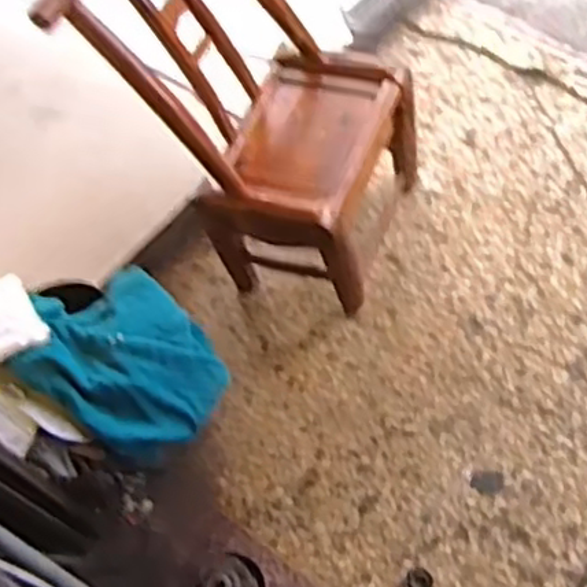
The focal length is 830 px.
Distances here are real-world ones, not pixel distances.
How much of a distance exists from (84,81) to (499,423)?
1.335 meters

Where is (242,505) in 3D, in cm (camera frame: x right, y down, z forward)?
(-9.4, 39.9, 156.0)

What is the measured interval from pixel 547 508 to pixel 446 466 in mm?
203

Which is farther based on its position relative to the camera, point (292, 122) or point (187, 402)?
point (292, 122)

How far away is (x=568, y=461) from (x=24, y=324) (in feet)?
3.312

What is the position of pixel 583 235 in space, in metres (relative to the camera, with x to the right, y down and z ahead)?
(0.638, -0.129, 1.788)

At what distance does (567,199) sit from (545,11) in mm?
685

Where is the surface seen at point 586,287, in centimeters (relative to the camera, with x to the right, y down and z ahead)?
(62.1, -1.4, 171.5)

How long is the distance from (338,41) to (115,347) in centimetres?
102.5

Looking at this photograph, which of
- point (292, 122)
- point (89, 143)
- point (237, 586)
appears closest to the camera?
point (237, 586)

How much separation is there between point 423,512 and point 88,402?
2.033ft

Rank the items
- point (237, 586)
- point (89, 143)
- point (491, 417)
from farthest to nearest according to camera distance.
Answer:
point (89, 143) → point (491, 417) → point (237, 586)

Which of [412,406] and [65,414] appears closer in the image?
[65,414]

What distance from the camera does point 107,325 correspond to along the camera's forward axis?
4.926ft

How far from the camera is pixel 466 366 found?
5.390 feet

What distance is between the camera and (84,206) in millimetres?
2002

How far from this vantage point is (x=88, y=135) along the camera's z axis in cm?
209.3

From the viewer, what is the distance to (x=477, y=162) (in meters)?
1.936

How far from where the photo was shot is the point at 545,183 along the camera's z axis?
187.6 cm

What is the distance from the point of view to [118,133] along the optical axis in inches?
83.66

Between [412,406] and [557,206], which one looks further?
[557,206]

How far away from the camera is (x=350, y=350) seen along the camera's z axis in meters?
1.700

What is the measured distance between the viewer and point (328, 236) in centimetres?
151.7
